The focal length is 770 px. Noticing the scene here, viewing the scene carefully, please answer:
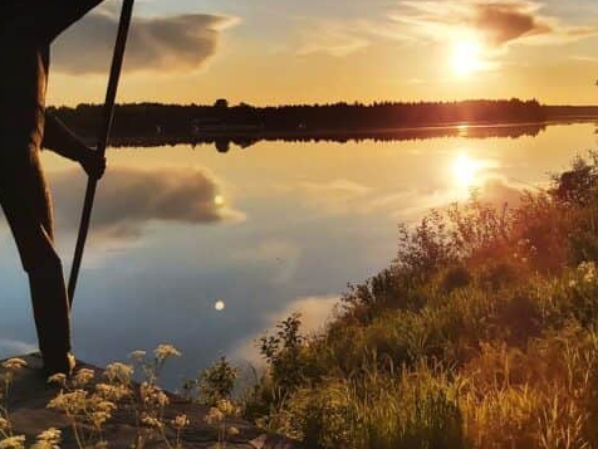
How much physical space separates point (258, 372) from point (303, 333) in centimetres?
143

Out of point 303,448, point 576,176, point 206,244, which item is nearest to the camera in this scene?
point 303,448

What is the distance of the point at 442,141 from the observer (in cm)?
7656

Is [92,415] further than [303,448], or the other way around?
[303,448]

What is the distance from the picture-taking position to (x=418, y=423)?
463 cm

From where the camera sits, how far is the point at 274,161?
54.8m

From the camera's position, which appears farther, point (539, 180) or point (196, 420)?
point (539, 180)

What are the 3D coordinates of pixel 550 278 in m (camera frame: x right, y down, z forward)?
(3.07, 0.66, 9.16)

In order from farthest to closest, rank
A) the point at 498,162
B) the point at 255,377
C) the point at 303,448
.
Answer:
the point at 498,162, the point at 255,377, the point at 303,448

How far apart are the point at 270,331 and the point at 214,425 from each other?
794cm

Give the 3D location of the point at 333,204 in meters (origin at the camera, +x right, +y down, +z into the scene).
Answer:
(1.40, -0.81, 30.67)

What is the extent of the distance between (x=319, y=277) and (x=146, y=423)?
13.1m

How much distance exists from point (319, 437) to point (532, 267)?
641cm

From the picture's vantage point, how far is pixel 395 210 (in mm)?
28415

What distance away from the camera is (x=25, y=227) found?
583 cm

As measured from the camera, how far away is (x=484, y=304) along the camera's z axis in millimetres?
8337

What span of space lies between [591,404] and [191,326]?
10.5 meters

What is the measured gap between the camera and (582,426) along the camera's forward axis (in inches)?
172

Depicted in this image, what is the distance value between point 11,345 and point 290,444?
970 cm

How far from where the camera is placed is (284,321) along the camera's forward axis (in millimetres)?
11000

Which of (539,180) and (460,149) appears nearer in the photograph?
(539,180)

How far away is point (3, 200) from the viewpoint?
582 centimetres

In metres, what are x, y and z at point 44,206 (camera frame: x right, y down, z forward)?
(-1.91, -0.14, 5.93)
